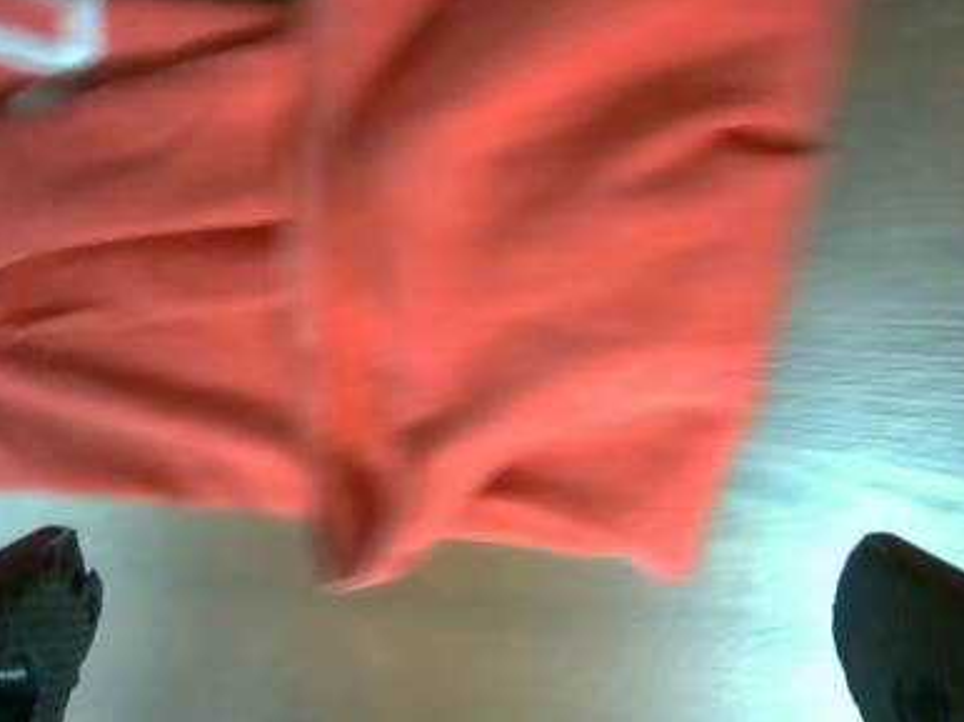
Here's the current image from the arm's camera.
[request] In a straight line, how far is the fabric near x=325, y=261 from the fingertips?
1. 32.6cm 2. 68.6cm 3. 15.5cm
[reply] 3. 15.5cm
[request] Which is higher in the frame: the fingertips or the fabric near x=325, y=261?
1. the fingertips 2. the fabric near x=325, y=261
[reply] 2. the fabric near x=325, y=261
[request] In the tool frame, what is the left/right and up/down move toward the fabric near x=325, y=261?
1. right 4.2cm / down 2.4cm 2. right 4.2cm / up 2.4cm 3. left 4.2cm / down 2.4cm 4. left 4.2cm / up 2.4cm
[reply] 3. left 4.2cm / down 2.4cm
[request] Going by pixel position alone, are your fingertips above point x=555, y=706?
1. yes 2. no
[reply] 1. yes
